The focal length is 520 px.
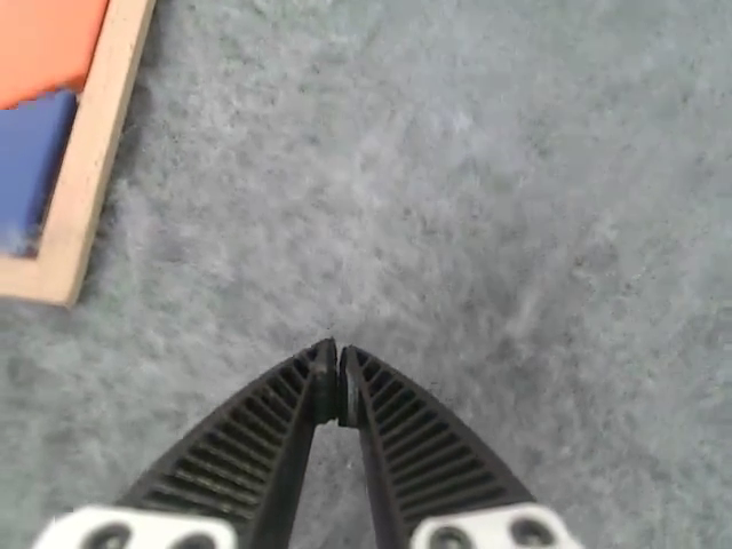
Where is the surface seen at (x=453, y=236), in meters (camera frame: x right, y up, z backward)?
(0.030, 0.010, -0.167)

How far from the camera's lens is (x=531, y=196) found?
6.99 inches

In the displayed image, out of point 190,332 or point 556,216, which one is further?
point 556,216

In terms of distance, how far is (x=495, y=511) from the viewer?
7.7cm

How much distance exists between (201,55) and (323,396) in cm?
10.9

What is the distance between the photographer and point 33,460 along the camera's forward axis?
12.6cm

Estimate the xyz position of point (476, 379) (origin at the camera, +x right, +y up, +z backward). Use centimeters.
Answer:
(3.6, -3.4, -15.9)

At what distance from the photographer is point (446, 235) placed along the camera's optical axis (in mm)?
167

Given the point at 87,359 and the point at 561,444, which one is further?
the point at 561,444

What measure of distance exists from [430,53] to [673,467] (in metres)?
0.160

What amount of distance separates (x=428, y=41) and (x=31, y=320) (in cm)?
14.8

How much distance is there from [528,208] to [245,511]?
0.444ft

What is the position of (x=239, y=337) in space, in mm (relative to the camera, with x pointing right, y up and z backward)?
(-33, -19, -144)

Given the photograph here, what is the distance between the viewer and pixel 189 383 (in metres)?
0.138

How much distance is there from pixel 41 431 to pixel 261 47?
0.406 feet

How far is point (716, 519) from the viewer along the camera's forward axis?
0.560ft

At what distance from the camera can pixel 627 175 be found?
0.189 meters

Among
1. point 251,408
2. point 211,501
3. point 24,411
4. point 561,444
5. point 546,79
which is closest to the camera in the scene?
point 211,501

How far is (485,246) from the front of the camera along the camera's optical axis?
16.9 centimetres

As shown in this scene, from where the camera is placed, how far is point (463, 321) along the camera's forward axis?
0.531 ft

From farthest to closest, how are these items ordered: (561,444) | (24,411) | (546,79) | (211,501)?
(546,79), (561,444), (24,411), (211,501)

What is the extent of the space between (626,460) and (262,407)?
0.128 meters
